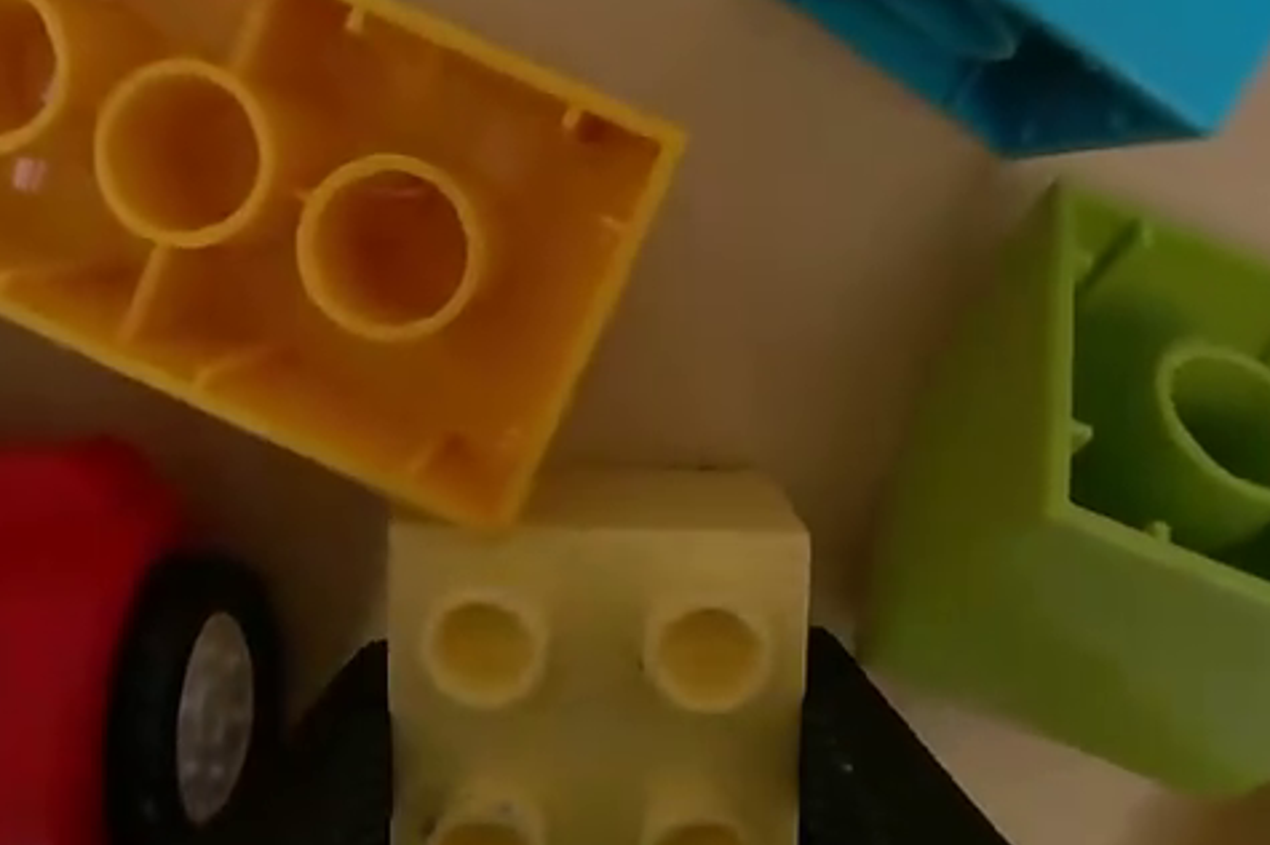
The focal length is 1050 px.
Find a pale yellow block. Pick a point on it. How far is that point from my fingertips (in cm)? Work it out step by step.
Where the fingertips would meet: at (595, 696), depth ≈ 9.5 cm
Pale yellow block: at (600, 736), depth ≈ 7.8 cm
Ahead = object depth - fingertip depth = 7.8 - 9.5 = -1.7 cm
Right of the fingertips ≈ 0.0 cm
Down from the fingertips ≈ -0.3 cm
Total distance = √(ahead² + right² + down²) = √((-1.7)² + 0.0² + (-0.3)²) = 1.7 cm
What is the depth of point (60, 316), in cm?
7.4
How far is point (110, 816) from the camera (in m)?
0.08
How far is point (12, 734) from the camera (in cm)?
7.5
